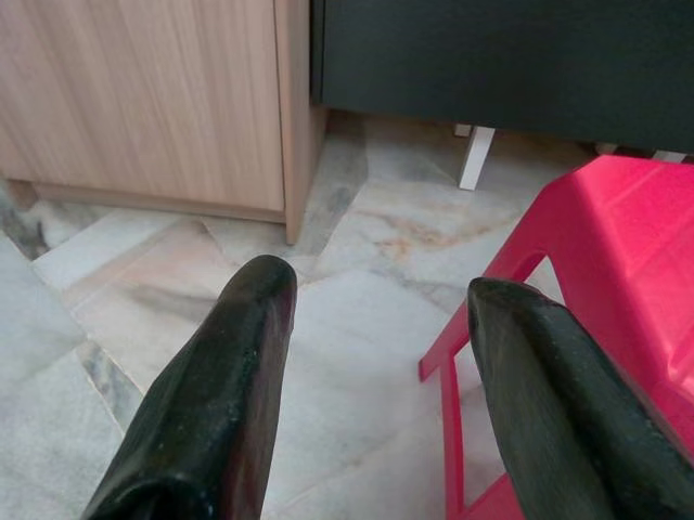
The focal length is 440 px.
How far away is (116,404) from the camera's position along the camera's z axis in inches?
25.10

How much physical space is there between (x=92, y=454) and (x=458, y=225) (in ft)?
2.489

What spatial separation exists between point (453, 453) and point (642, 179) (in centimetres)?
35.0

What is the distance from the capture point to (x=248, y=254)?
2.782 feet

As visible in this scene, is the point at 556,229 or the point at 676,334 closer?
the point at 676,334

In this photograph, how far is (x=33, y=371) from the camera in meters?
0.661

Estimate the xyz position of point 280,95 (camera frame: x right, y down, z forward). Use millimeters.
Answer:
(-103, -239, 641)

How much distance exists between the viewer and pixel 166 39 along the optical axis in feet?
1.947

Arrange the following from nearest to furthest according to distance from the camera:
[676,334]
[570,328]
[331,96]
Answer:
[570,328] → [676,334] → [331,96]

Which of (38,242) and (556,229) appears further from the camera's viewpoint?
(38,242)

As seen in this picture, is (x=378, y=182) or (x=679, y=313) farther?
(x=378, y=182)

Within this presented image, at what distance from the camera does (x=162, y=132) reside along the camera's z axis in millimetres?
706

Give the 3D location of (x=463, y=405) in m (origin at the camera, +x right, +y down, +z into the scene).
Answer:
(0.173, 0.224, 0.678)

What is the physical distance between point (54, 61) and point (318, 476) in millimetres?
694

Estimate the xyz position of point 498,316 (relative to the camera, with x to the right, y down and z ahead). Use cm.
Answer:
(2.8, 1.1, 8.3)

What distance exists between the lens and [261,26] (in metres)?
0.569

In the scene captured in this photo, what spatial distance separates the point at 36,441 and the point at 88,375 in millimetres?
103

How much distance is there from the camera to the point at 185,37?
23.16 inches

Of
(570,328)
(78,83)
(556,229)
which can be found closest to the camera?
(570,328)

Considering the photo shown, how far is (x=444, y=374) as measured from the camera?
0.601m

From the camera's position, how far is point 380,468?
60.6 centimetres

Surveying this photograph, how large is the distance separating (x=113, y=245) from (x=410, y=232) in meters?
0.582

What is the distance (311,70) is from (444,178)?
432 mm
